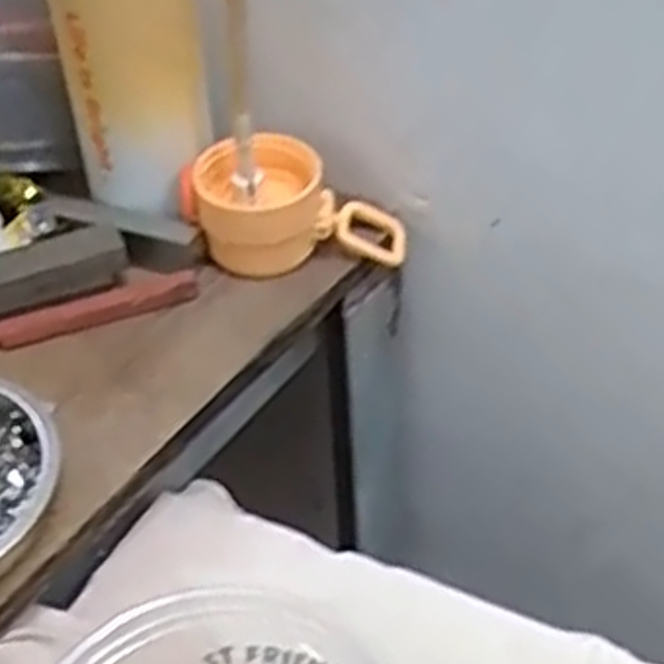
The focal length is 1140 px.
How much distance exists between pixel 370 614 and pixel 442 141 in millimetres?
247

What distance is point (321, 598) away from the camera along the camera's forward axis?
1.596ft

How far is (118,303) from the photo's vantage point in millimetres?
588

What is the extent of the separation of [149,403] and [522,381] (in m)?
0.239

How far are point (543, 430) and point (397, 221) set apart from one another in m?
0.166

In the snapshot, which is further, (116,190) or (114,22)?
(116,190)

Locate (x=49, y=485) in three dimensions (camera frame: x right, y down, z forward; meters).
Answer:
(-0.120, 0.065, 0.477)

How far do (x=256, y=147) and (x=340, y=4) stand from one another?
82mm

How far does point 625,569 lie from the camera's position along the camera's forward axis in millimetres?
724

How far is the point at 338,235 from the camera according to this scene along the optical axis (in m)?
0.604

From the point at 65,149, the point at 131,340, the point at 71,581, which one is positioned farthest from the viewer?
the point at 65,149

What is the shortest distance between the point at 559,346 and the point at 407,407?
12.1 cm

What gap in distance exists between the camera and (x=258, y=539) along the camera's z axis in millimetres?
520

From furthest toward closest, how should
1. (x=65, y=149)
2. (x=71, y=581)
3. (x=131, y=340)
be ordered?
(x=65, y=149) > (x=131, y=340) > (x=71, y=581)

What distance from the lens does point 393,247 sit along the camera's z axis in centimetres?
62.3

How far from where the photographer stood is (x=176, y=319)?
0.585m

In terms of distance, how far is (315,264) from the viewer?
0.601 m

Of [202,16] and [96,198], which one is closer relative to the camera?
[202,16]

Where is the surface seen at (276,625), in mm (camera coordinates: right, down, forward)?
(-24, 125, 480)

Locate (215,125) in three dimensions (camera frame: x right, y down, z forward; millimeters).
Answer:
(-62, -110, 610)

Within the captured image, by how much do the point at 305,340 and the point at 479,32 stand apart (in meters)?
0.181

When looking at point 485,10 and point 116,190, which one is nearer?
point 485,10

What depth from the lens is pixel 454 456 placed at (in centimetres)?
74.8
